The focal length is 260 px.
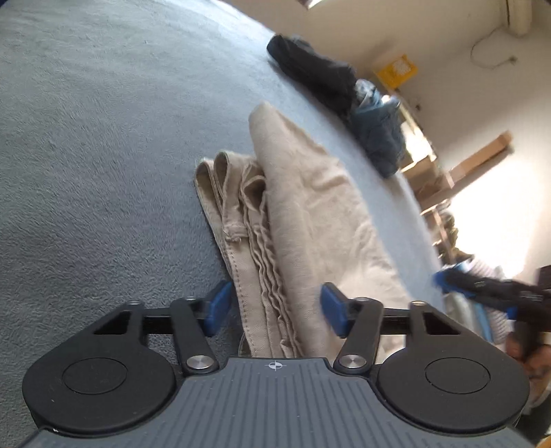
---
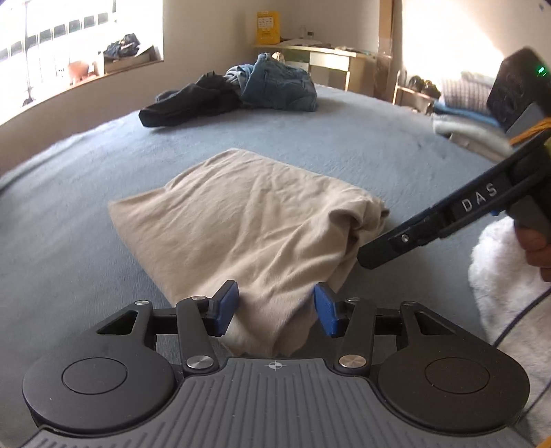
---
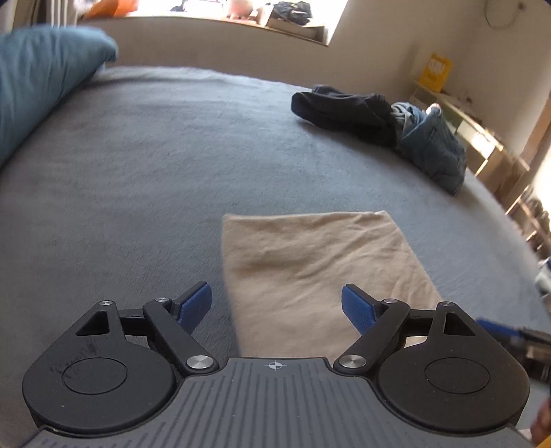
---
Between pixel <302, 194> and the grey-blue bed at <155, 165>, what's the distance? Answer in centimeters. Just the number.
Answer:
19.9
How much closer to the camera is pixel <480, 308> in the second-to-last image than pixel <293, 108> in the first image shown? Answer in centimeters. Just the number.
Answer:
20.3
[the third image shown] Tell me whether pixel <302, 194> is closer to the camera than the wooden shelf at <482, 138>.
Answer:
Yes.
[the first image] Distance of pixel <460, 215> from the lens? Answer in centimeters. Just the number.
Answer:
159.0
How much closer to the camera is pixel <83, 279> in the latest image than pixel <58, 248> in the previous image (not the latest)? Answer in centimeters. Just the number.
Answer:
7.6
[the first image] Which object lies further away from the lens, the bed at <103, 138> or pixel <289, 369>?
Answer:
bed at <103, 138>
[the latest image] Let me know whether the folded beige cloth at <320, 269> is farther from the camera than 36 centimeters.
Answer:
No.
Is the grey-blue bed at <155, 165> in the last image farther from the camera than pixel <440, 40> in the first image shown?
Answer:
No.
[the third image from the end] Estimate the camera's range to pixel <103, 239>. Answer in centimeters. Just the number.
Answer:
12.4
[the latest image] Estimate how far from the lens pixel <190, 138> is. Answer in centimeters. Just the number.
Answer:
36.5
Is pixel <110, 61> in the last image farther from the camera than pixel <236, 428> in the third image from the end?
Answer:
Yes.
